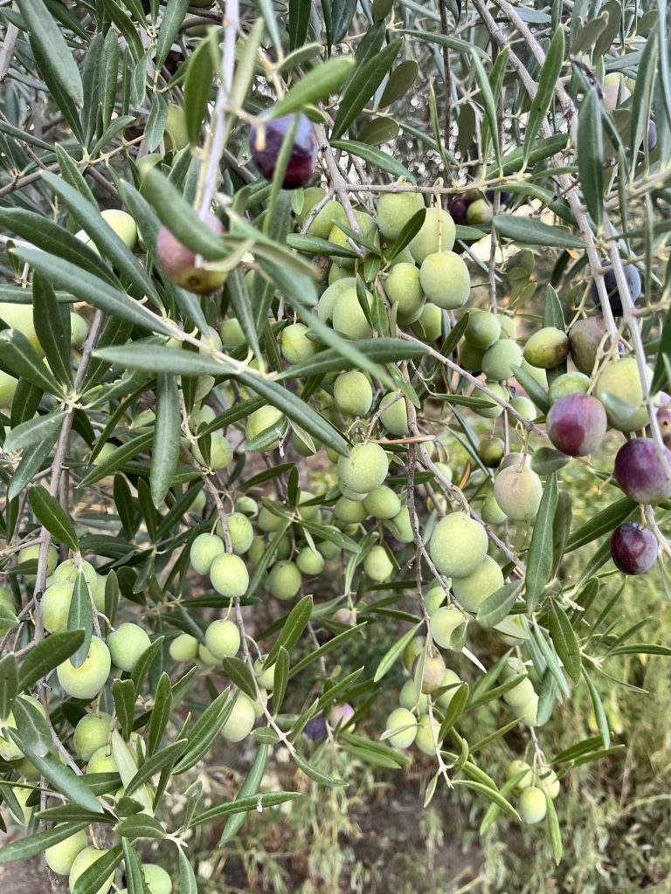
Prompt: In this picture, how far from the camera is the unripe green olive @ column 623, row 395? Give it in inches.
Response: The depth is 10.2 in.

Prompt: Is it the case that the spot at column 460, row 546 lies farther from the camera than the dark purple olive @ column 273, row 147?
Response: Yep.

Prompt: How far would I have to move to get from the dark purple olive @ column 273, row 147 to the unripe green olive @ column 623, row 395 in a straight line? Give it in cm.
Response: That's roughly 13.5 cm.

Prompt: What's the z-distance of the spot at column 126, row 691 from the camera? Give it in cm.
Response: The depth is 30.9 cm.

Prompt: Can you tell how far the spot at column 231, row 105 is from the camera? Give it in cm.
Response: The camera is 17.6 cm from the spot at column 231, row 105.

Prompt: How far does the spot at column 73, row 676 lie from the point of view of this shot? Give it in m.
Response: About 0.309 m.

